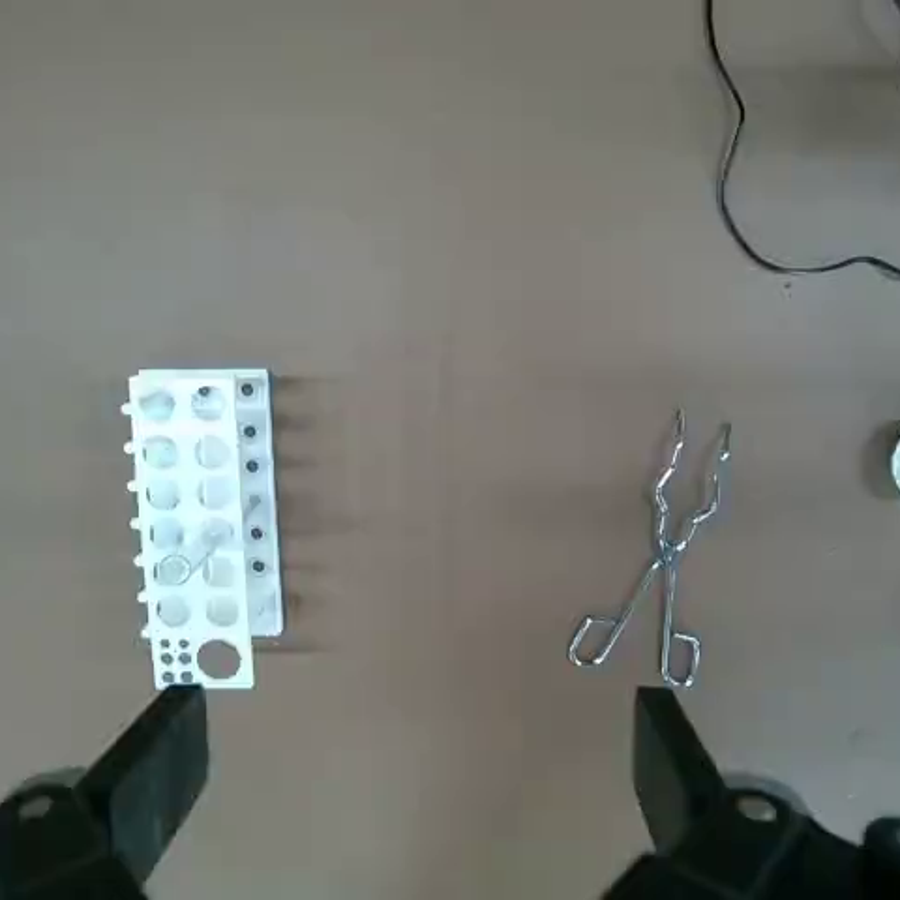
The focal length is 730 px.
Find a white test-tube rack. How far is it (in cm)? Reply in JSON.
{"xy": [205, 525], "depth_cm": 49.2}
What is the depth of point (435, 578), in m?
0.603
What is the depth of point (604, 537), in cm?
59.9
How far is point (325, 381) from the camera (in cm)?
57.1
